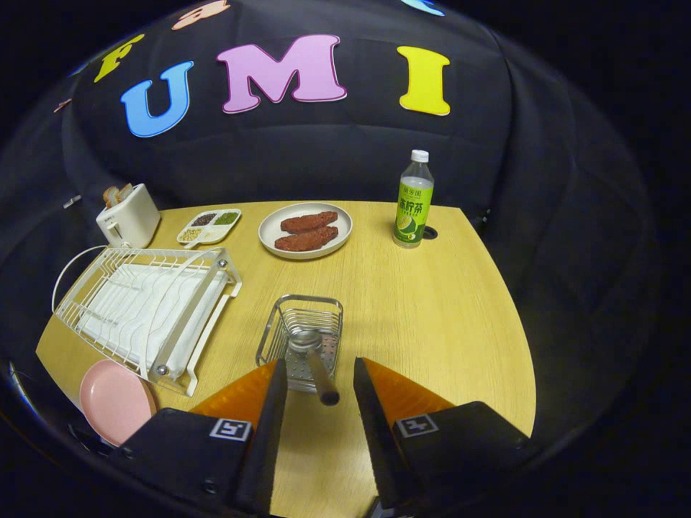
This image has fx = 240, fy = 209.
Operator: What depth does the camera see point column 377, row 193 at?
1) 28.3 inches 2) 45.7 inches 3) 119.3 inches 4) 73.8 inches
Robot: 1
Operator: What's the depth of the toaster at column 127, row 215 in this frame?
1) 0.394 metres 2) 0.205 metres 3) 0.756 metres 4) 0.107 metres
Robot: 1
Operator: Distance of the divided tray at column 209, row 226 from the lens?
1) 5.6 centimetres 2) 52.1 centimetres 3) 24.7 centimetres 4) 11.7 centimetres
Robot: 2
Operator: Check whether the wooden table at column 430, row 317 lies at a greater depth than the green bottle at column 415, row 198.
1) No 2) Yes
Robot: 1
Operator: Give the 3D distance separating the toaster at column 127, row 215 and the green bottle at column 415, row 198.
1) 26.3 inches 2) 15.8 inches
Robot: 1
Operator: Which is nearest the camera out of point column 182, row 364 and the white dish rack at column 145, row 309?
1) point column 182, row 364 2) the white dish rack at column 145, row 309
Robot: 1
